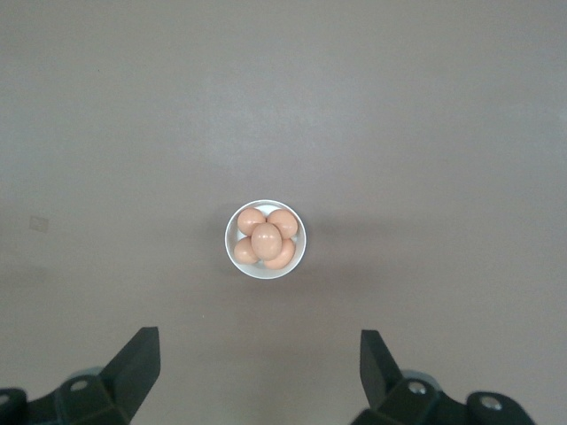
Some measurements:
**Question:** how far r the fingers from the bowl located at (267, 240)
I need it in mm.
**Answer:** Close to 320 millimeters.

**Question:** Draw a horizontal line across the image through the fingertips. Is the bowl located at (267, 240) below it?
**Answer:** No.

